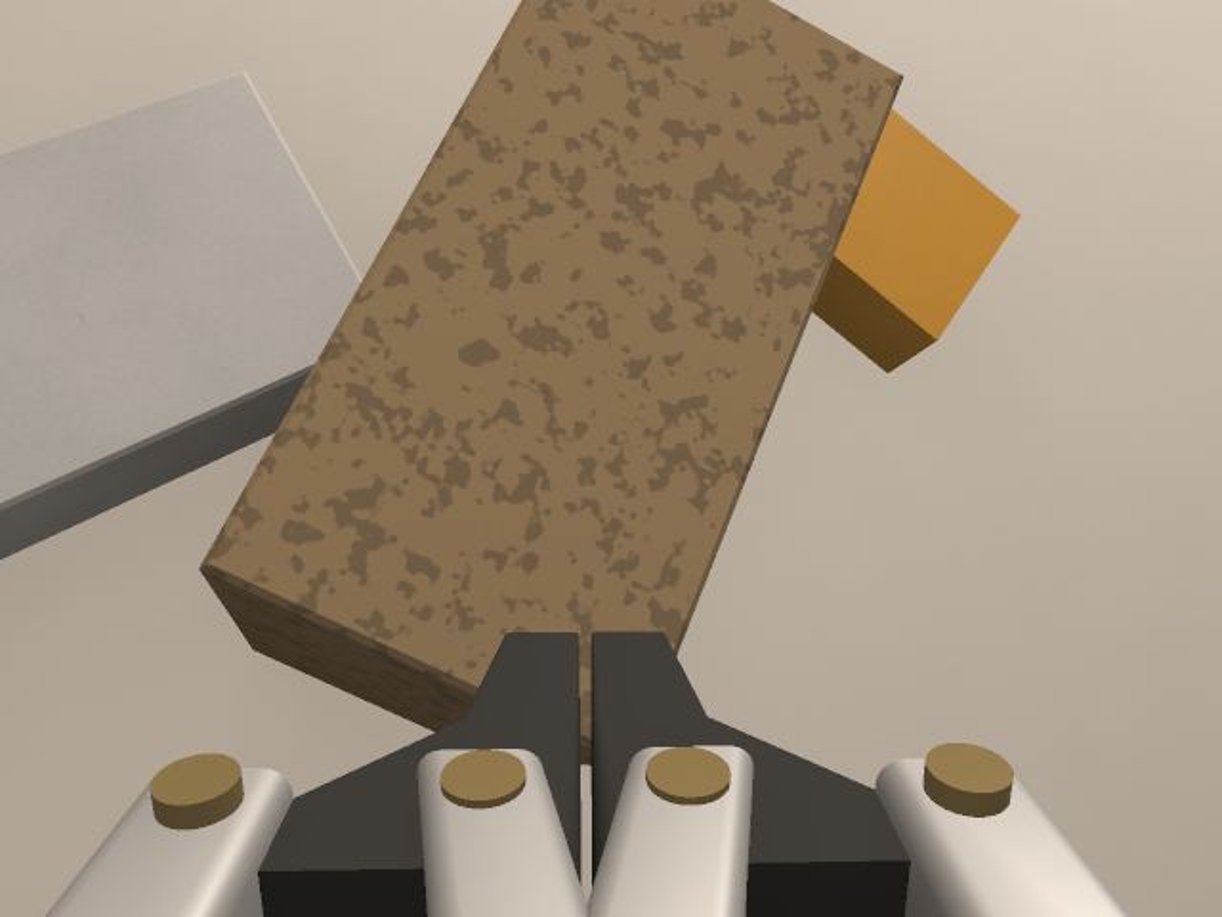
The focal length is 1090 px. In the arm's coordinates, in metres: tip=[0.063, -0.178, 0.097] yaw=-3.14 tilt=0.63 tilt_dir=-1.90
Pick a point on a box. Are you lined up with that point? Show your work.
Box: pixel (558, 352)
Spot straight below the gripper: (431, 756)
Offset right in the image ≈ 0.004 m
Offset up in the image ≈ 0.044 m
Image right, in the arm's axes = (cos(yaw), sin(yaw)) = (cos(-3.14), sin(-3.14)) = (-1.000, -0.002)
Image up, in the arm's axes = (-sin(yaw), cos(yaw)) = (0.002, -1.000)
Move = offset right × image right + offset up × image up = 0.004 × (-1.000, -0.002) + 0.044 × (0.002, -1.000) = (-0.004, -0.044) m
Target = tip + move = (0.063, -0.178) + (-0.004, -0.044) = (0.059, -0.222) m
Distance to move = √((-0.004)² + (-0.044)²) = 0.044 m
Lined up (within 0.02 m)? 0.044 ≥ 0.02, so no
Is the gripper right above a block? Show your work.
Block: pixel (909, 249)
Spot straight below the gripper: (431, 756)
Offset right in the image ≈ 0.095 m
Offset up in the image ≈ 0.101 m
Image right, in the arm's axes = (cos(yaw), sin(yaw)) = (cos(-3.14), sin(-3.14)) = (-1.000, -0.002)
Image up, in the arm's axes = (-sin(yaw), cos(yaw)) = (0.002, -1.000)
Move = offset right × image right + offset up × image up = 0.095 × (-1.000, -0.002) + 0.101 × (0.002, -1.000) = (-0.095, -0.101) m
Target = tip + move = (0.063, -0.178) + (-0.095, -0.101) = (-0.032, -0.279) m
Distance to move = √((-0.095)² + (-0.101)²) = 0.139 m
Lined up (within 0.02 m)? 0.139 ≥ 0.02, so no
